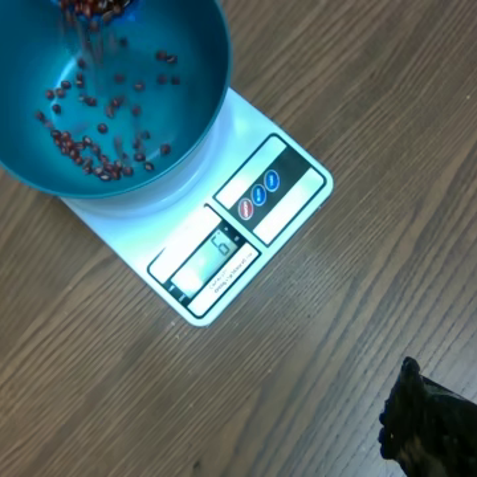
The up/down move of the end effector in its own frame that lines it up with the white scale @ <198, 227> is 0.061 m down.
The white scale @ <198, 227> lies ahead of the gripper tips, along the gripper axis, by 0.222 m.
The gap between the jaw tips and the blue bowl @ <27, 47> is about 0.295 m.
